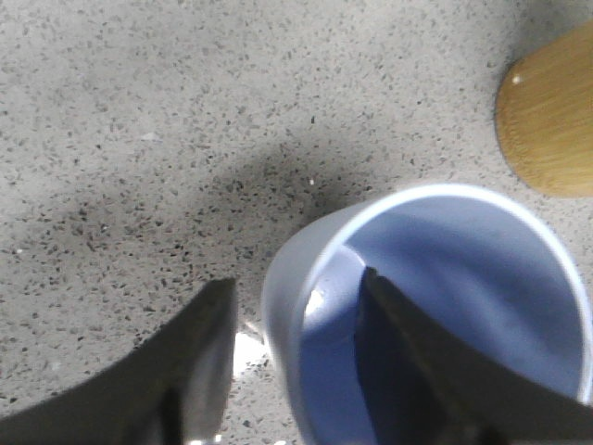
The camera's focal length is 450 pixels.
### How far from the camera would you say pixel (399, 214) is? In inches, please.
6.0

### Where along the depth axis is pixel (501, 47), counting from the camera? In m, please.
0.239

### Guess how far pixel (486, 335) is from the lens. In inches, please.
5.7

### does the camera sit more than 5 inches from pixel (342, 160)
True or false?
True

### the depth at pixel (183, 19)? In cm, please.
20.1

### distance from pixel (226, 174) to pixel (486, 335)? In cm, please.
12.0

